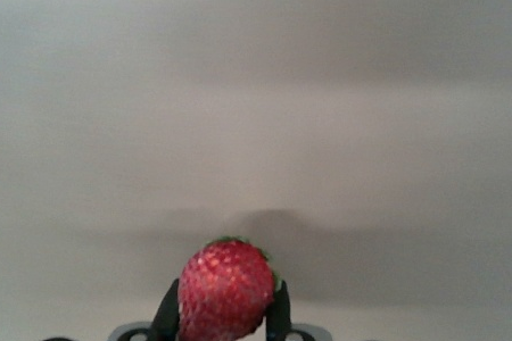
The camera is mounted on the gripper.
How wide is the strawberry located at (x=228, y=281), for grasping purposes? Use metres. 0.03 metres
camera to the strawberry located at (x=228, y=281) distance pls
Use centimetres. 13 centimetres
